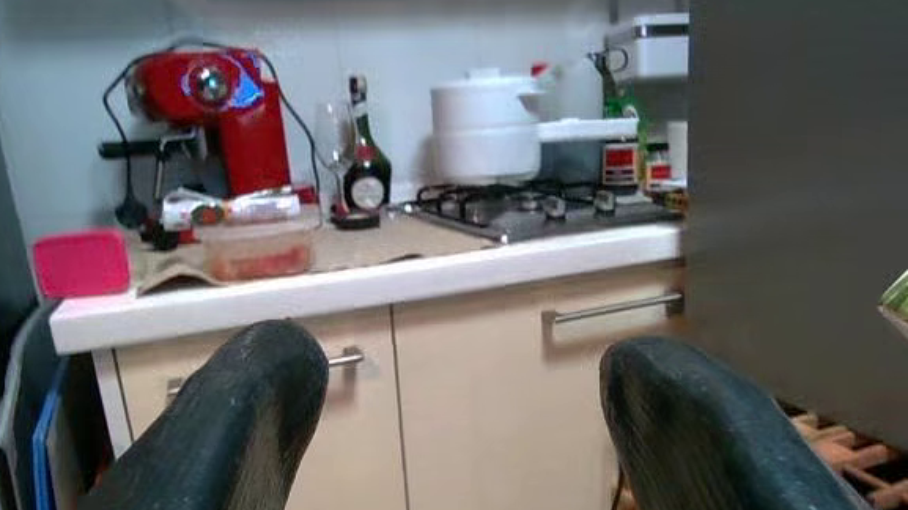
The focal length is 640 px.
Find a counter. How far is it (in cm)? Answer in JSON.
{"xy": [375, 282], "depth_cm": 71.3}
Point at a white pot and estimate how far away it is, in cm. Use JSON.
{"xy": [494, 136], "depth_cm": 104.7}
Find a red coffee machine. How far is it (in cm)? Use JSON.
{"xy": [225, 114], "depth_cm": 94.7}
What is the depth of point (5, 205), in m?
0.999
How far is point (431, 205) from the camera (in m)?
1.064
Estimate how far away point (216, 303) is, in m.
0.661
